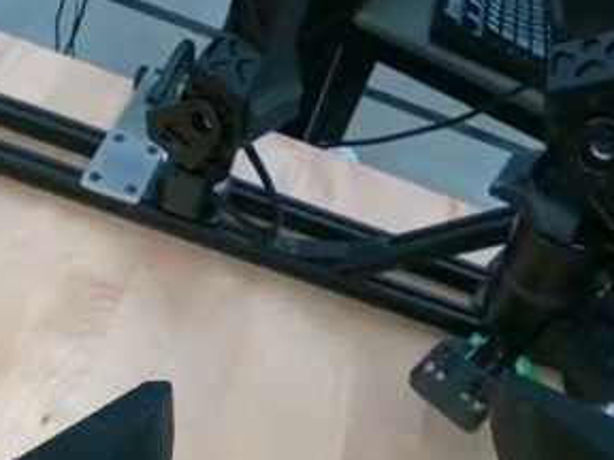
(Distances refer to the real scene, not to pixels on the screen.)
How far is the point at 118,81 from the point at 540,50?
0.45 metres

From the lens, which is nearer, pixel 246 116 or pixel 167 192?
pixel 246 116

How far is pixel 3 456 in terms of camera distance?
402 mm

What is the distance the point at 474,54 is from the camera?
77.5cm

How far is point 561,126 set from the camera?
345 millimetres

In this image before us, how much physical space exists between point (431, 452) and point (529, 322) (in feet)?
0.46

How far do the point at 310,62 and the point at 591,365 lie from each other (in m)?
0.57

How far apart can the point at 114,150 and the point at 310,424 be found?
0.28m

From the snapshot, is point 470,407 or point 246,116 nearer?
point 470,407

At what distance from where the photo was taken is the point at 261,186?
24.46 inches

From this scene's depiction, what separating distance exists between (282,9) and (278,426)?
0.28 metres

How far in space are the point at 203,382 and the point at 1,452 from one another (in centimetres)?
14.2

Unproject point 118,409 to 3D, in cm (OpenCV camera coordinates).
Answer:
(-2.6, 2.4, 9.0)

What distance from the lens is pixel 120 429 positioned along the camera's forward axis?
0.08m

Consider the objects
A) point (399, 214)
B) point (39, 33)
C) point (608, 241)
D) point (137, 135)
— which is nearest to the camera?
point (608, 241)

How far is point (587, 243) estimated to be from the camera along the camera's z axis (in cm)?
37.3

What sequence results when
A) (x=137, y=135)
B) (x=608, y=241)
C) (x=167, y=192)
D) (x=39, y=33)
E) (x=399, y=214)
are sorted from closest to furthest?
1. (x=608, y=241)
2. (x=167, y=192)
3. (x=137, y=135)
4. (x=399, y=214)
5. (x=39, y=33)

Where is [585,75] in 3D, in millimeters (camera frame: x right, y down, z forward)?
(128, -71, 333)

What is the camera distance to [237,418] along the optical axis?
472 mm

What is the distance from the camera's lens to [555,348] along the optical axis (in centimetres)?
43.3

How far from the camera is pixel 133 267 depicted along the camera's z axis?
0.53m

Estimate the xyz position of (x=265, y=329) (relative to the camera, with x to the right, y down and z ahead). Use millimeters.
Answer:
(-33, 77, 533)

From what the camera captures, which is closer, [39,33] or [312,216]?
[312,216]
